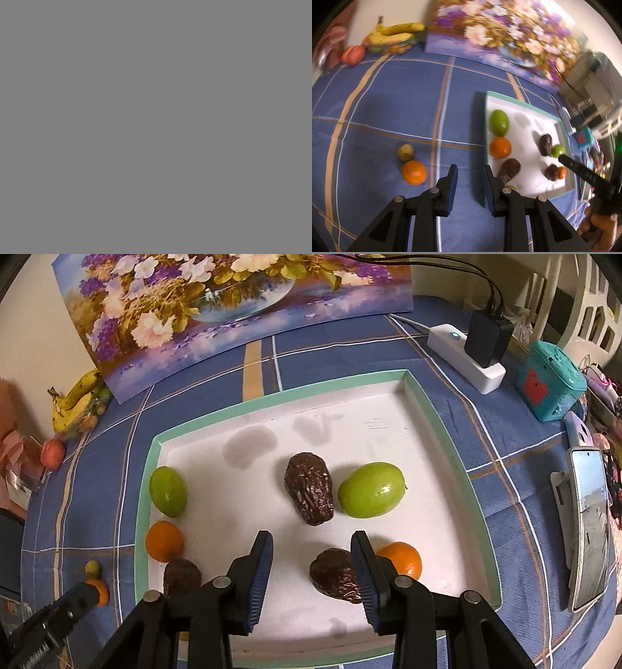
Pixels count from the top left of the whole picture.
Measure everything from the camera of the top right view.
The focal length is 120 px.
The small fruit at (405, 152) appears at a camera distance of 15.4 cm.
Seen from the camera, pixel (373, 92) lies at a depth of 19.0 cm.
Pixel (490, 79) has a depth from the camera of 31.2 cm.
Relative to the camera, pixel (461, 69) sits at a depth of 29.6 cm.
